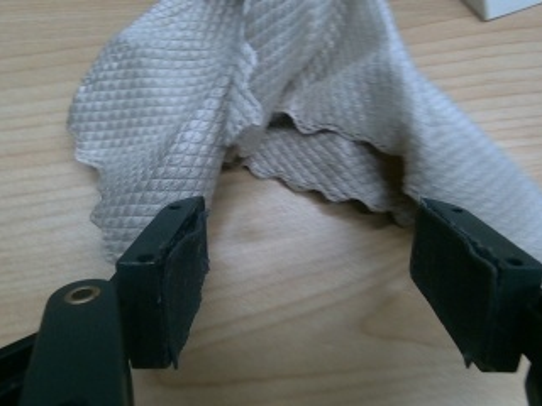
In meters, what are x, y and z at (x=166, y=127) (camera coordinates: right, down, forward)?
(-0.030, -0.022, 0.106)

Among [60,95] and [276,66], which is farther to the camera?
[60,95]

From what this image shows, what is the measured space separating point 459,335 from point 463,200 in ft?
0.12

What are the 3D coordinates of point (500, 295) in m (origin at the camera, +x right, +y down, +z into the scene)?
(0.041, 0.016, 0.065)

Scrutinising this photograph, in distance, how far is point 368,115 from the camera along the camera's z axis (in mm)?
104

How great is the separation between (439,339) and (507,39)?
0.466 feet

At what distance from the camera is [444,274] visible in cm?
8.0

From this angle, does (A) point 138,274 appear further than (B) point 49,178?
No

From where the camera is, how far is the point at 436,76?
15.4cm

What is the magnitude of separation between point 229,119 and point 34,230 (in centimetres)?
7.3

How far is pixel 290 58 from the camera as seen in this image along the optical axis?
0.331ft

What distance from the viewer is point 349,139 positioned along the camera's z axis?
0.358 feet

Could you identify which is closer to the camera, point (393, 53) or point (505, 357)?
point (505, 357)

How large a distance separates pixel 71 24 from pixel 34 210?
0.279 feet

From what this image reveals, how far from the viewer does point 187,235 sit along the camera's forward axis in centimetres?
7.8

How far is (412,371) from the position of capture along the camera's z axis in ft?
0.35

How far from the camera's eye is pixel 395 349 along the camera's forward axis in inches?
4.30

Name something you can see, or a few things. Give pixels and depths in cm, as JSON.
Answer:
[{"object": "cloth", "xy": [254, 93], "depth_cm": 10.0}]
